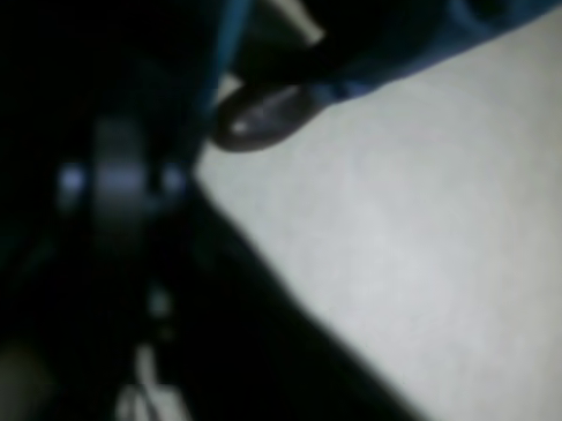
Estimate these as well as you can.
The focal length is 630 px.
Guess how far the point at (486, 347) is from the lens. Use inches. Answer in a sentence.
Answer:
The z-distance from the camera to the point at (486, 347) is 58.9 in.
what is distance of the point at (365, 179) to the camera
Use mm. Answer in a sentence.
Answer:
The point at (365, 179) lies at roughly 1385 mm from the camera.
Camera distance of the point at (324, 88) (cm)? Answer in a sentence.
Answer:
The point at (324, 88) lies at roughly 121.5 cm from the camera.
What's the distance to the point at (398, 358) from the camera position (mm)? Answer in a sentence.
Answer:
From the viewpoint of this photo, the point at (398, 358) is 1363 mm away.
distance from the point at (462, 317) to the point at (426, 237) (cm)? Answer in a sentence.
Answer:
The direct distance between the point at (462, 317) and the point at (426, 237) works out to 18.9 cm.
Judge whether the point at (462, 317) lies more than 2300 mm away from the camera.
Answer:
No
